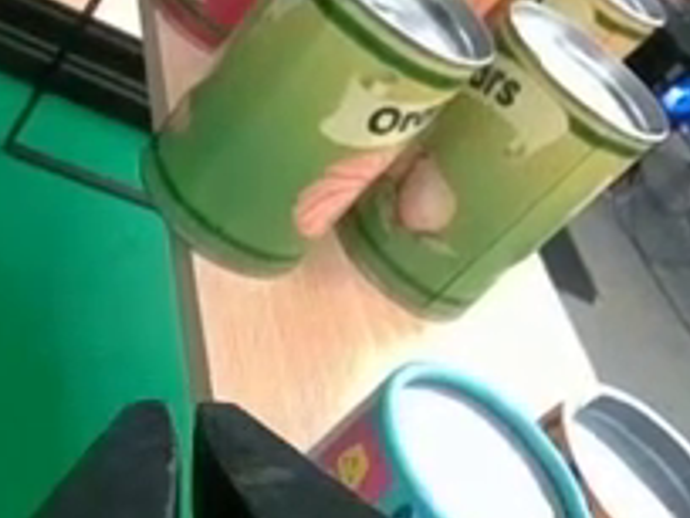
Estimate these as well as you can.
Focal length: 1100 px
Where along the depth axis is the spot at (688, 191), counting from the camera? Looks like 158.5 in.
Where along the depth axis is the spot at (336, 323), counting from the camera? Looks like 15.2 in.
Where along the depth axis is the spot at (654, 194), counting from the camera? Looks like 156.9 in.
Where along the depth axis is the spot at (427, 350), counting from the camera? Looks like 16.2 in.
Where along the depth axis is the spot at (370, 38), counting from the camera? Looks like 12.8 in.
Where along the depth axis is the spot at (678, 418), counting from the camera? Looks like 116.9 in.
